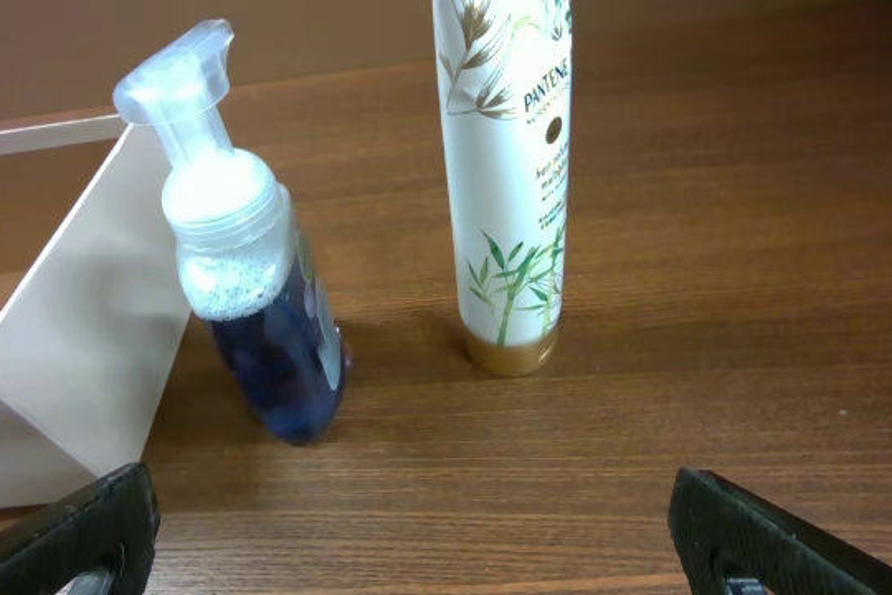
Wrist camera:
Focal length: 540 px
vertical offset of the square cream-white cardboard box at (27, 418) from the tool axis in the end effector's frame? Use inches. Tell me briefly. The gripper should go 2.1 inches down.
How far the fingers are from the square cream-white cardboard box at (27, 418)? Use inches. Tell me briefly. 7.3 inches from the fingertips.
